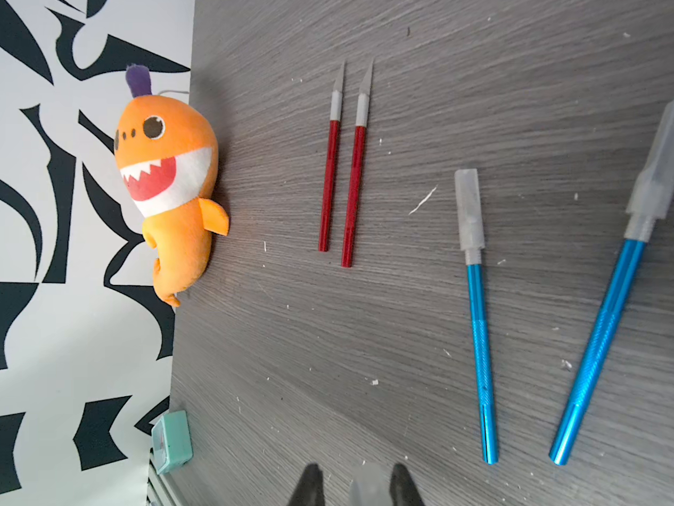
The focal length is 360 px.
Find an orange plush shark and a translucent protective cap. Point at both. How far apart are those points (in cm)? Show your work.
Orange plush shark: at (164, 138), depth ≈ 37.0 cm
Translucent protective cap: at (658, 178), depth ≈ 13.8 cm
Difference in the image plane ≈ 33.4 cm
Depth difference = 37.0 − 13.8 = 23.2 cm
Straight-line distance = √(difference in the image plane² + depth difference²) = √(33.4² + 23.2²) = 40.7 cm
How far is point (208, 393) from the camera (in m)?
0.451
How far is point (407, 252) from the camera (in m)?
0.231
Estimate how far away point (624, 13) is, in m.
0.151
